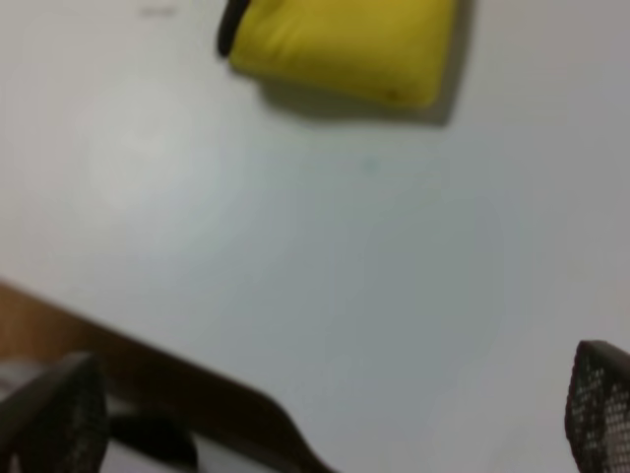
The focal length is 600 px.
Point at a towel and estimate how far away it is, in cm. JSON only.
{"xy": [345, 44], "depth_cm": 38.6}
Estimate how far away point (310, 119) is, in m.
0.417
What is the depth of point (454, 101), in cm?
40.7
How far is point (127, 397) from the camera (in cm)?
39.5
